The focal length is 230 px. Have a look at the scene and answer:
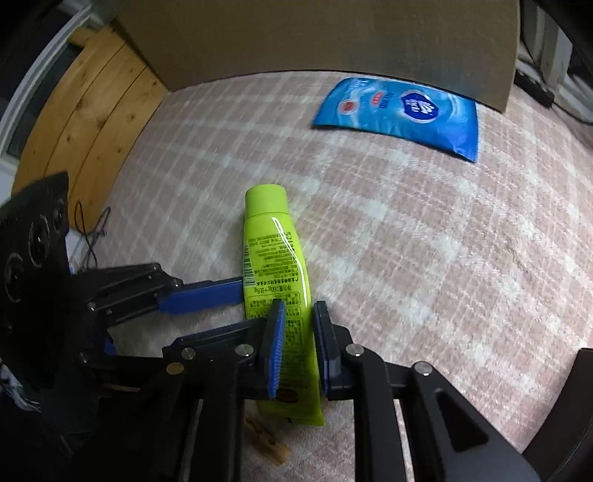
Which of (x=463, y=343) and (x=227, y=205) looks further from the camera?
(x=227, y=205)

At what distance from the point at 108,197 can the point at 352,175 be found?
1.594 ft

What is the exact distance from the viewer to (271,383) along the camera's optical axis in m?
0.065

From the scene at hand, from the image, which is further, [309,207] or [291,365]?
[309,207]

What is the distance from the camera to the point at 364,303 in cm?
12.7

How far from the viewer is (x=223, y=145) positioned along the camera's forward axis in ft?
0.699

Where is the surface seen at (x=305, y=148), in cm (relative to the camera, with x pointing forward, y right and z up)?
(17.0, 0.7, 7.7)

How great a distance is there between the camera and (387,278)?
12.6 cm

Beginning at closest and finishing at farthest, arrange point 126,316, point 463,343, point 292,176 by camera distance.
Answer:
1. point 463,343
2. point 126,316
3. point 292,176

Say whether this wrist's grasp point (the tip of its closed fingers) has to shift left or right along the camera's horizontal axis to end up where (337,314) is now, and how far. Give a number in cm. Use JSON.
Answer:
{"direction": "right", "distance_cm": 2.3}

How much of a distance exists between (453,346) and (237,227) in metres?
0.174

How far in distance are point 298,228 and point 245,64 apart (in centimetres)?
23.5

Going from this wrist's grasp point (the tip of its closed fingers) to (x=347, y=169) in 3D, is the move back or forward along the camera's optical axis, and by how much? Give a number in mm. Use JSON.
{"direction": "forward", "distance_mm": 22}

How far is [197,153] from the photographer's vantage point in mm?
229

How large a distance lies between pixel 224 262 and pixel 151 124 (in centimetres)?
39.2

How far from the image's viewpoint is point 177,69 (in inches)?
10.55

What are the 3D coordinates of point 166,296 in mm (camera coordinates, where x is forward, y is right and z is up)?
(130, -86, -33)

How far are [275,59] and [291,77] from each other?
0.030 m

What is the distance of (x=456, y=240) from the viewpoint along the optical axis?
0.369ft

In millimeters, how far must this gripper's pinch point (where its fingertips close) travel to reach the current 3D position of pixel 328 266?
32

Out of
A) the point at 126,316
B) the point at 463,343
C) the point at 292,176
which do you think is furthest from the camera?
the point at 292,176

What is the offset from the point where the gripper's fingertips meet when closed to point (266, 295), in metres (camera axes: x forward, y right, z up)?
(0.003, -0.019, 0.007)

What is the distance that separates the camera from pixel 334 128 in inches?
6.46

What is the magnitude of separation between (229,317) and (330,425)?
10.6 cm

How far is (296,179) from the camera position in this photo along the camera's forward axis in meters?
0.166

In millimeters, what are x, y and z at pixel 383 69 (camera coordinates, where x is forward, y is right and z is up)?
(143, 74, 152)
